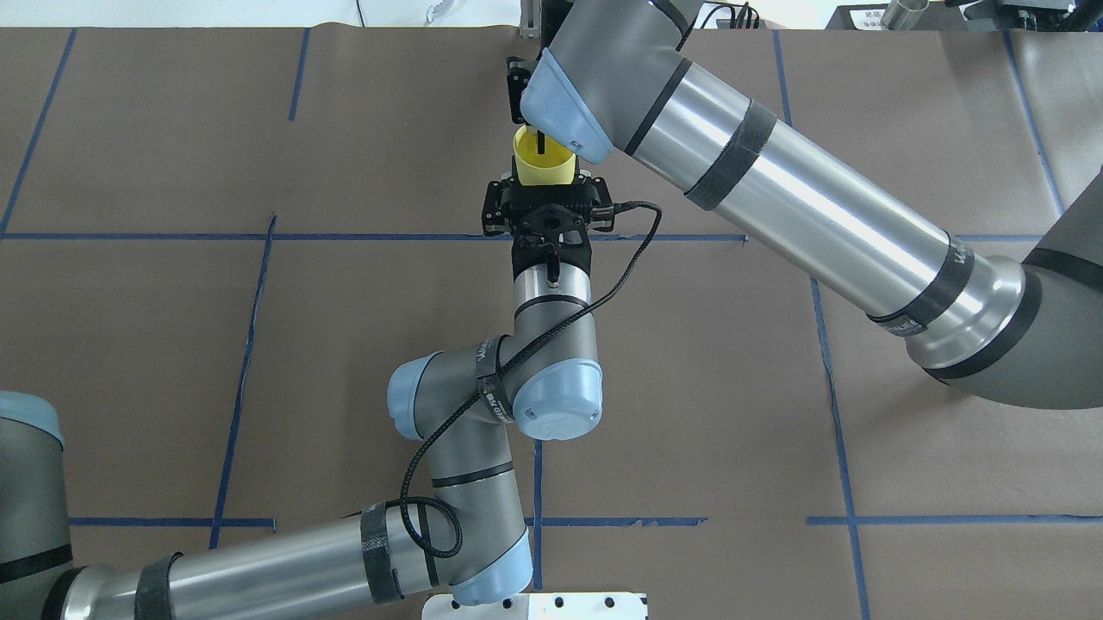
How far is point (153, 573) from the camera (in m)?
0.48
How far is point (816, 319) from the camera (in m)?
0.85
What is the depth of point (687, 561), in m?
0.74
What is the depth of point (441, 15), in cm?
119.2
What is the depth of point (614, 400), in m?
0.81
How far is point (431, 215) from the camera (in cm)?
90.9
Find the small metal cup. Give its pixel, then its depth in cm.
(900, 15), 107.7 cm
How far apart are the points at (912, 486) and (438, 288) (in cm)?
68.7
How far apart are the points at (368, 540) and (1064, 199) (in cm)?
109.6
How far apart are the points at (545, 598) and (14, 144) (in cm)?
105.2
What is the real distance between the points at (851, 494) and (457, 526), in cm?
53.2
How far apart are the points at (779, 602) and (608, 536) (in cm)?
21.8
